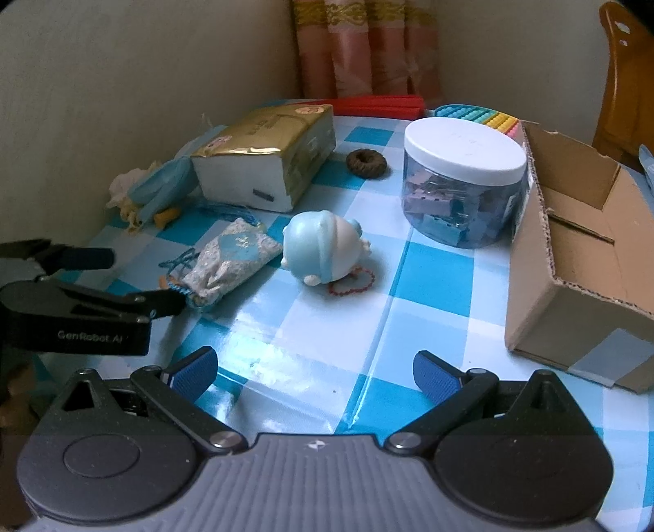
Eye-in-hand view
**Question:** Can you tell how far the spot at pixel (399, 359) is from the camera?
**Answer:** Roughly 0.162 m.

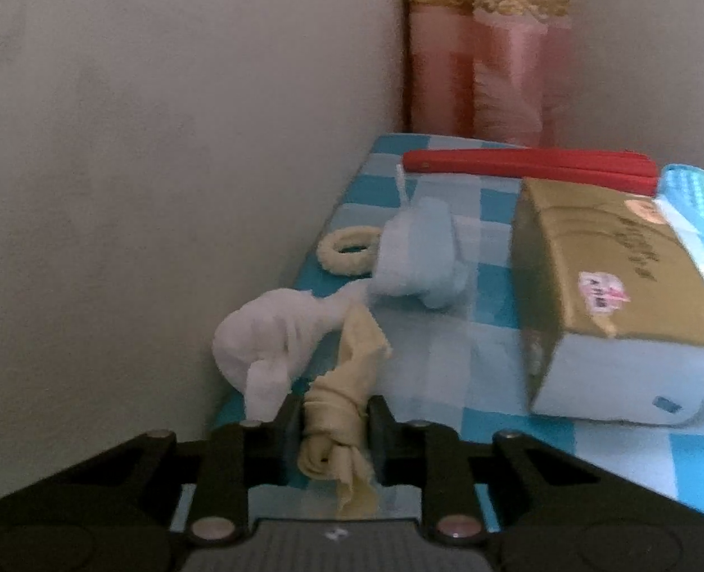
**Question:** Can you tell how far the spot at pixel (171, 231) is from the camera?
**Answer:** Roughly 0.140 m.

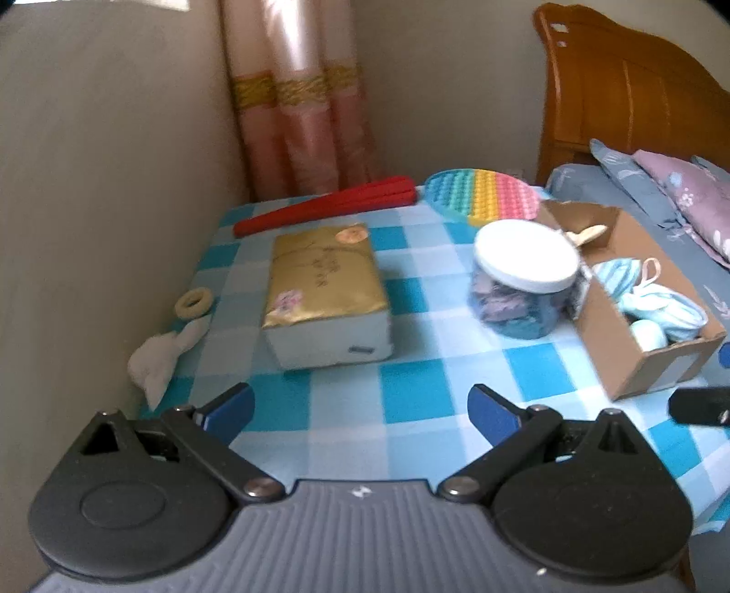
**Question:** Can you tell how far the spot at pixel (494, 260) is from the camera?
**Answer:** Roughly 0.265 m.

